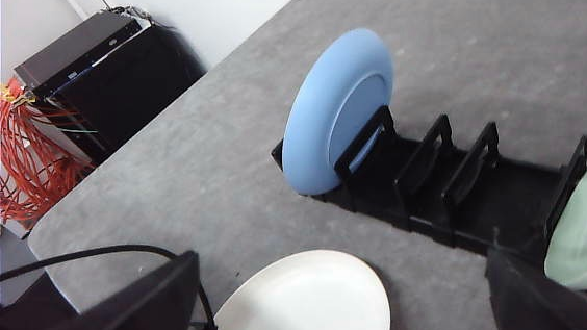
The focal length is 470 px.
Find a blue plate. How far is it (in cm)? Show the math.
Location: (348, 84)
Endpoints: (289, 184), (379, 38)
Size in pixels = √((379 − 289)² + (184 − 38)²) = 172 px
Physical size ≈ 18.5 cm
Distance from the camera = focal length × physical size / size in pixels = 470 × 18.5 / 172 = 50.6 cm
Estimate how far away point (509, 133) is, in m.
0.553
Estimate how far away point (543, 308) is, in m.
0.095
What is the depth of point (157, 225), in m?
0.695
